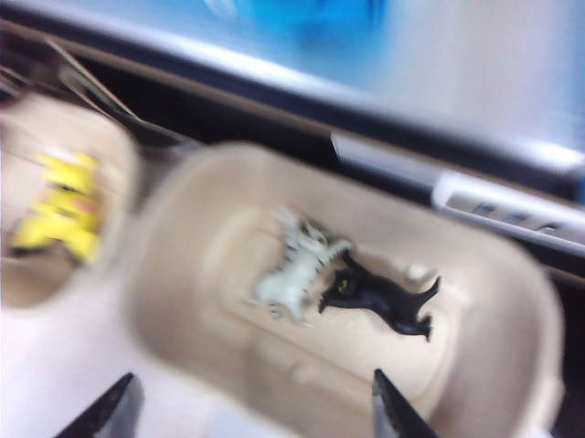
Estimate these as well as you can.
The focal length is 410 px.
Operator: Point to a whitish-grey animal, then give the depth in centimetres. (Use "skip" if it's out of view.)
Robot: (294, 269), 23.3 centimetres
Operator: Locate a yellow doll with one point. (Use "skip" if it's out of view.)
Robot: (59, 212)
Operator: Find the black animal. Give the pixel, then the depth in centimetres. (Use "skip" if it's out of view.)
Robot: (378, 293), 21.1 centimetres
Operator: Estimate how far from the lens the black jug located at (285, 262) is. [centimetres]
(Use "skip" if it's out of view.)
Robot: skip
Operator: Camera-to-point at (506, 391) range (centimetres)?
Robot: around 17.5 centimetres
